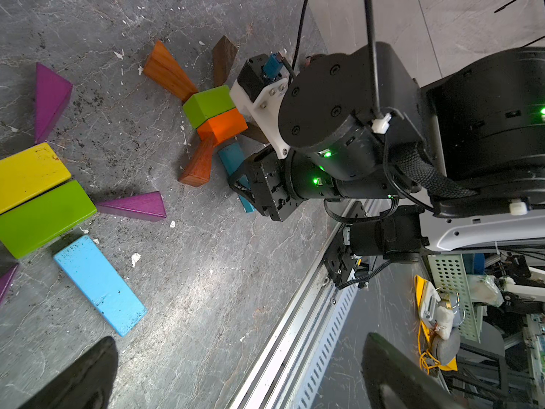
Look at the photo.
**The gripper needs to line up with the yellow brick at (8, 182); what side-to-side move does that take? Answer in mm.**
161 mm left

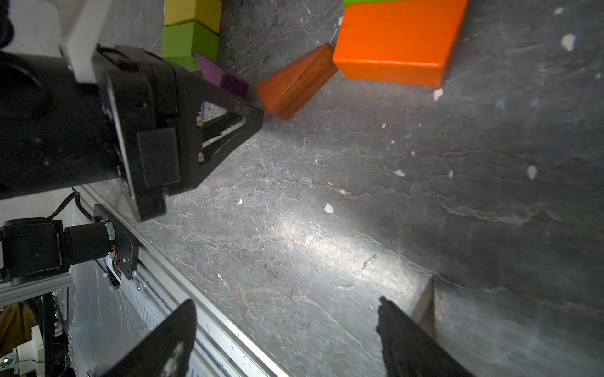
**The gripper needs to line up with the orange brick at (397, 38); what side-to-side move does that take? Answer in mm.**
55 mm right

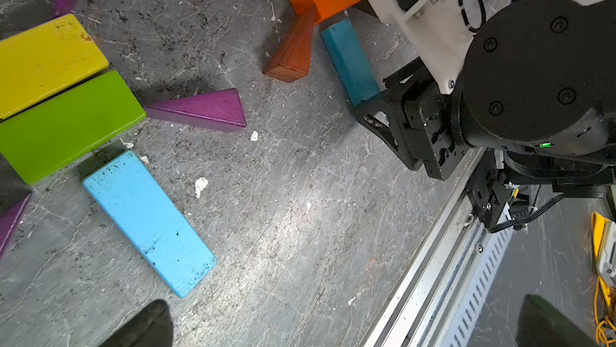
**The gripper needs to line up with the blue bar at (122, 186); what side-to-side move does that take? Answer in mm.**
126 mm left

